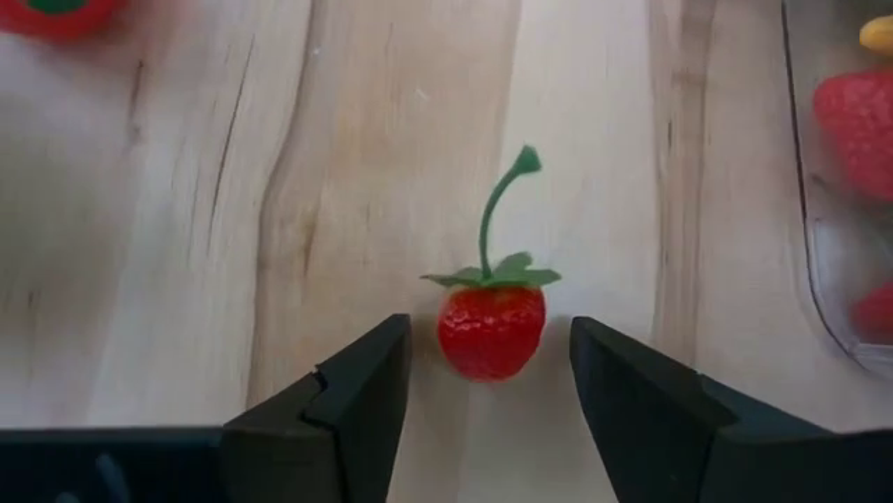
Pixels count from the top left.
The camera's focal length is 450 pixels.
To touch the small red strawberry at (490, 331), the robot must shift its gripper 0.2cm left, 0.8cm up and 1.3cm back.
